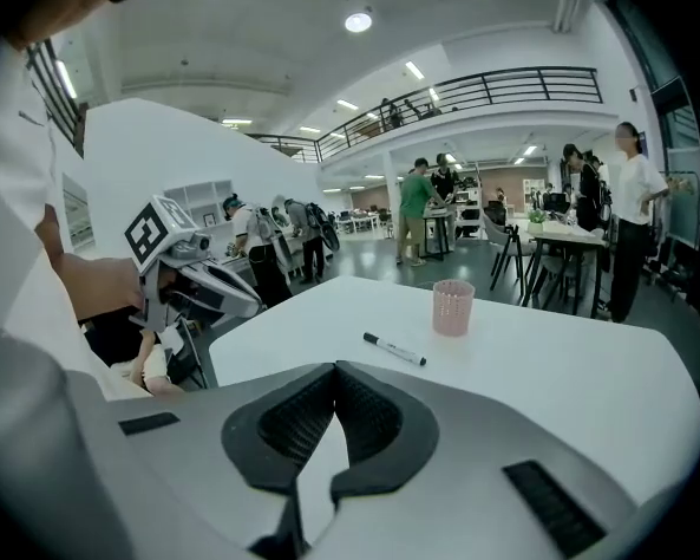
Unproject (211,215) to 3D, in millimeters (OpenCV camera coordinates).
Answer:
(-2006, -935, 2087)

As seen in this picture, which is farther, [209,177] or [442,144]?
[442,144]

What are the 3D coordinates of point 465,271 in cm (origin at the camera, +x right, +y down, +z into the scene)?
(167.3, -11.7, 236.1)

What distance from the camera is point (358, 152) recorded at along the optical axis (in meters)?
4.181

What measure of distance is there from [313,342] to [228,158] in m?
3.161

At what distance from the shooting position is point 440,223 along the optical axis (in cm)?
280.0

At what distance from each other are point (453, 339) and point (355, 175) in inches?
215.09

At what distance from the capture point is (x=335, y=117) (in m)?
4.325

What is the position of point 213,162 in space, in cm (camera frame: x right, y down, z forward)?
(-200.0, -173.7, 189.9)

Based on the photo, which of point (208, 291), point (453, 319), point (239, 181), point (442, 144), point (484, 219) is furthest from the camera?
point (442, 144)

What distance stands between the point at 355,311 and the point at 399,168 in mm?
5012

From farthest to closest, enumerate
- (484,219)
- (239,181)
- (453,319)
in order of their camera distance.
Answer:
1. (239,181)
2. (484,219)
3. (453,319)

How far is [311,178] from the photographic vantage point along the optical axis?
145.14 inches

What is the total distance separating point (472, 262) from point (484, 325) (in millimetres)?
2764

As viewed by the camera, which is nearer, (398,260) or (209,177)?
(209,177)

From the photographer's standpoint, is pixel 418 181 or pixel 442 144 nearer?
pixel 418 181

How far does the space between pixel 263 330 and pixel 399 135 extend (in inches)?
191.02

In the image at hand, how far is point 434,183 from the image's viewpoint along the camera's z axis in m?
2.738

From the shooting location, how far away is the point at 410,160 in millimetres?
4182

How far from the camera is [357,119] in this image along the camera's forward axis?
12.972 ft

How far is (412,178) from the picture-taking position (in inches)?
92.57

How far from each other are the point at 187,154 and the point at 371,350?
126.11 inches

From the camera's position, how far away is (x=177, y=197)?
161.1 cm
